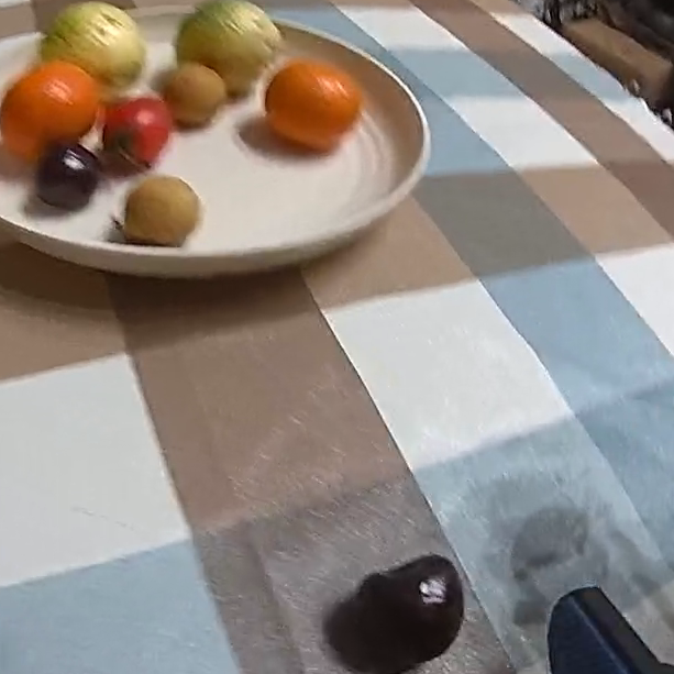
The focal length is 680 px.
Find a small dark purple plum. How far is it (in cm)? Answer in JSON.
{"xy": [396, 616], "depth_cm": 16.6}
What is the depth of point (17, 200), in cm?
26.8
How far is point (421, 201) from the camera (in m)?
0.301
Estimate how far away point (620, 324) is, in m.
0.268
